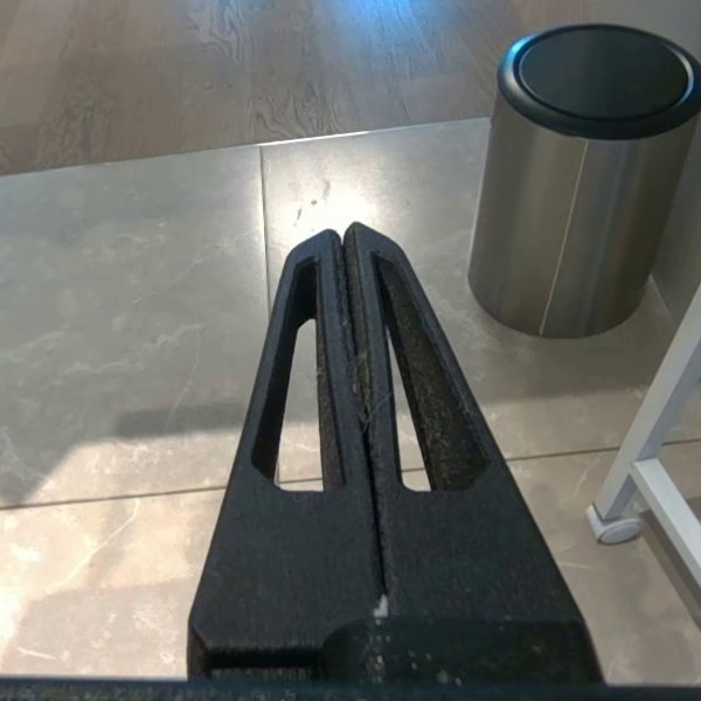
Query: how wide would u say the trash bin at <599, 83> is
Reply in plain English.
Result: The trash bin at <599, 83>: about 19.4 cm.
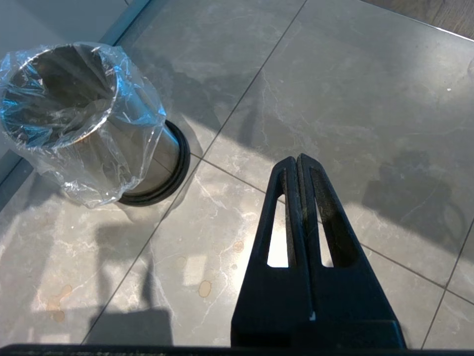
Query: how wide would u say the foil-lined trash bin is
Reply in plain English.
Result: The foil-lined trash bin: about 22.6 cm.
